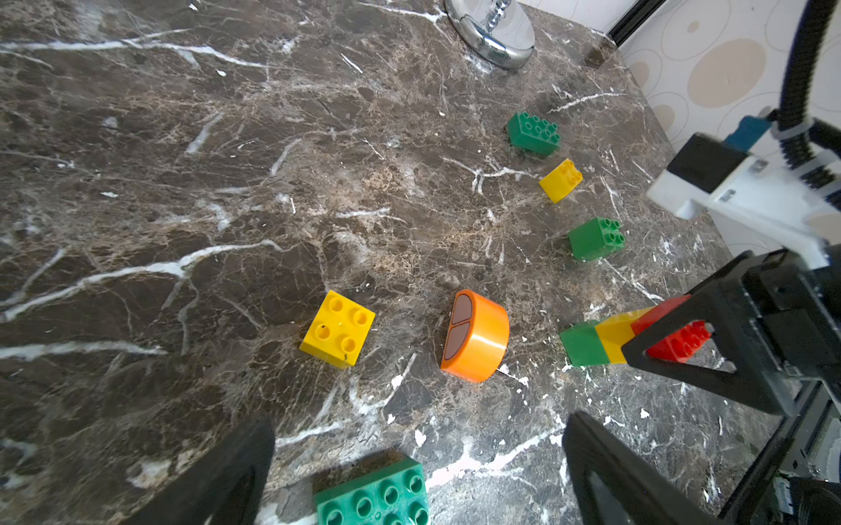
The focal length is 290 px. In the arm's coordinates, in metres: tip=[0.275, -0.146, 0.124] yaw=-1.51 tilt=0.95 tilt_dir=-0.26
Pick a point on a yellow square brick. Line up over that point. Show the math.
Yellow square brick: at (338, 329)
Spot straight below the gripper: (344, 415)
Gap right in the image ≈ -0.016 m
Gap up in the image ≈ 0.043 m
Image right, in the arm's axes = (cos(yaw), sin(yaw)) = (cos(-1.51), sin(-1.51)) = (0.061, -0.998)
Image up, in the arm's axes = (-sin(yaw), cos(yaw)) = (0.998, 0.061)
Move = gap right × image right + gap up × image up = -0.016 × (0.061, -0.998) + 0.043 × (0.998, 0.061) = (0.042, 0.019) m
Target = tip + move = (0.275, -0.146) + (0.042, 0.019) = (0.317, -0.127) m
Distance to move = √(0.042² + 0.019²) = 0.046 m
Already lined up (within 0.02 m)? 0.046 ≥ 0.02, so no
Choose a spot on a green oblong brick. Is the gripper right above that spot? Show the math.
Green oblong brick: at (373, 496)
Spot straight below the gripper: (344, 415)
Gap right in the image ≈ 0.017 m
Gap up in the image ≈ -0.039 m
Image right, in the arm's axes = (cos(yaw), sin(yaw)) = (cos(-1.51), sin(-1.51)) = (0.061, -0.998)
Image up, in the arm's axes = (-sin(yaw), cos(yaw)) = (0.998, 0.061)
Move = gap right × image right + gap up × image up = 0.017 × (0.061, -0.998) + (-0.039) × (0.998, 0.061) = (-0.038, -0.019) m
Target = tip + move = (0.275, -0.146) + (-0.038, -0.019) = (0.237, -0.165) m
Distance to move = √((-0.038)² + (-0.019)²) = 0.042 m
Lined up (within 0.02 m)? 0.042 ≥ 0.02, so no
